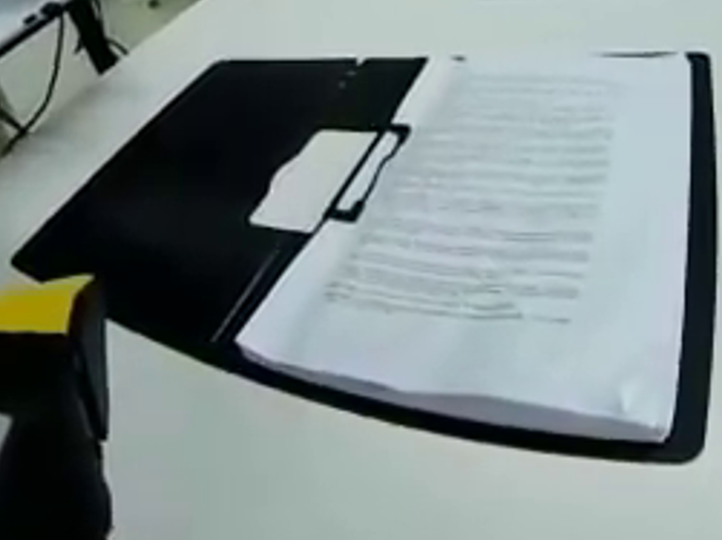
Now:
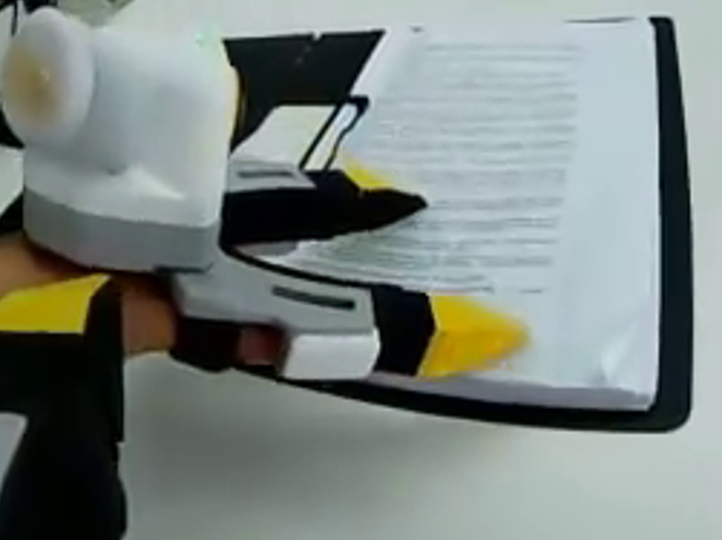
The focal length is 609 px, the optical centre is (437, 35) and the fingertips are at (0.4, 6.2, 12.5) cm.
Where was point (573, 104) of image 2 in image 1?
[609, 139]
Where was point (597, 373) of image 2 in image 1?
[616, 405]
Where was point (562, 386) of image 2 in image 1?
[583, 414]
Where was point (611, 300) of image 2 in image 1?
[634, 333]
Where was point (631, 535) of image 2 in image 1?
out of view
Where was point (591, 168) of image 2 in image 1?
[622, 202]
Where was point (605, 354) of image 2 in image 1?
[624, 387]
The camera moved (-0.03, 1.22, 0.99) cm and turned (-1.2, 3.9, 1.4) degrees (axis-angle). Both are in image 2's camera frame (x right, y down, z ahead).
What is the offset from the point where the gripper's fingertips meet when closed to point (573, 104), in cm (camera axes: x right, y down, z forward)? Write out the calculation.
In image 1: (609, 139)
Lens distortion: too large to triangulate
Estimated depth ≈ 35.7 cm
Right of the camera ≈ 8.2 cm
Down from the camera ≈ 4.2 cm
From the fingertips = (right, down, depth) - fingertips = (8.2, 4.2, 35.7) - (0.4, 6.2, 12.5) = (7.8, -2.0, 23.2) cm
Is that point where the fingertips would close? no
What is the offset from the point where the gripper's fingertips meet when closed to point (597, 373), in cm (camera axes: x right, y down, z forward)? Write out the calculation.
In image 1: (616, 405)
Lens distortion: too large to triangulate
Estimated depth ≈ 20.3 cm
Right of the camera ≈ 6.2 cm
Down from the camera ≈ 13.1 cm
From the fingertips = (right, down, depth) - fingertips = (6.2, 13.1, 20.3) - (0.4, 6.2, 12.5) = (5.8, 6.9, 7.8) cm
Is that point where the fingertips would close? no
